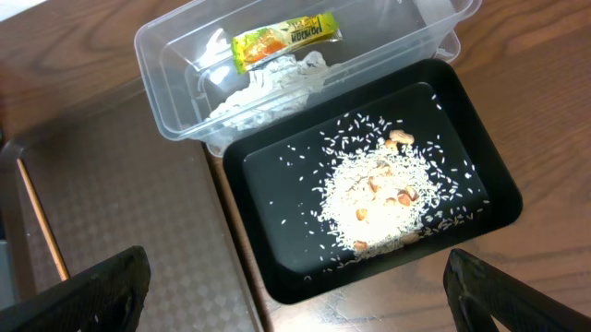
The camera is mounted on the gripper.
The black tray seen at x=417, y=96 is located 32.1 centimetres from the end effector's fingertips.
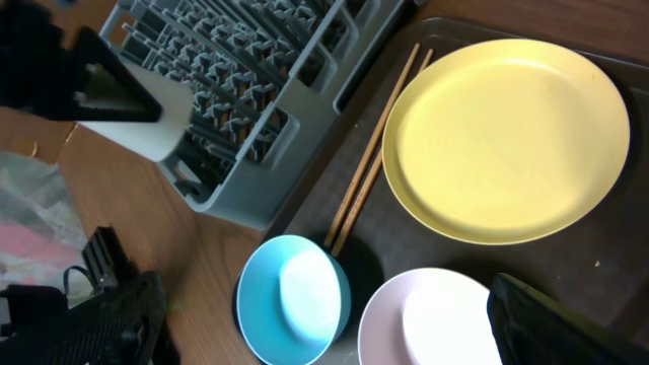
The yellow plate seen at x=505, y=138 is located 26.3 centimetres from the end effector's fingertips.
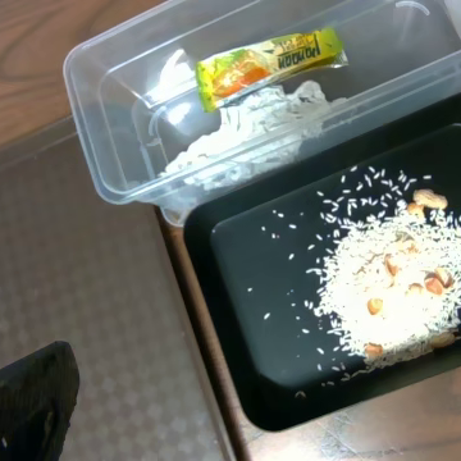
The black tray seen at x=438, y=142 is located 31.8 centimetres from the end effector's fingertips.
